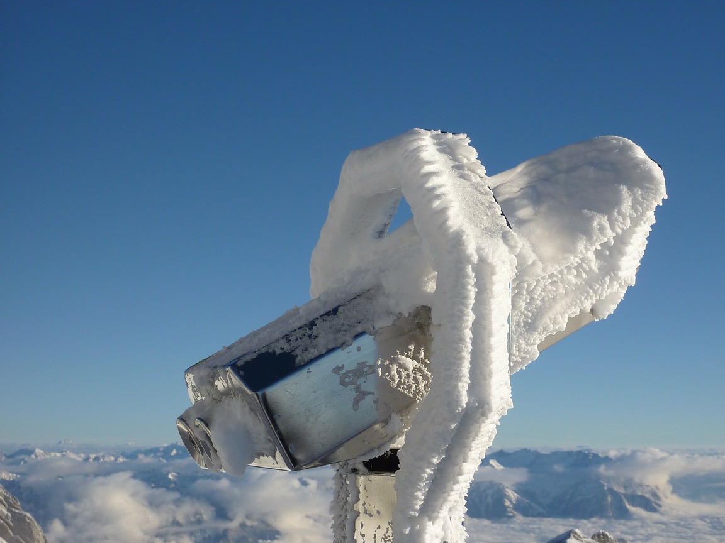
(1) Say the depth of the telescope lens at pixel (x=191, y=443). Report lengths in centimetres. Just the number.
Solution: 95.4
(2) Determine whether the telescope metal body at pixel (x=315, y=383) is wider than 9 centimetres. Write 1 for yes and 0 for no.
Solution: 1
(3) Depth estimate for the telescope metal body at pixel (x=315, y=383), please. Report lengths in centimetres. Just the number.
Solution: 89.2
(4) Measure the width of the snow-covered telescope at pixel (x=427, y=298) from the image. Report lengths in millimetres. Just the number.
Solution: 306
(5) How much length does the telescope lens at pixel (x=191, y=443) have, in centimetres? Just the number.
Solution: 6.4
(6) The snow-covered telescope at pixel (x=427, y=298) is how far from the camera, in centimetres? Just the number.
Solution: 95.6
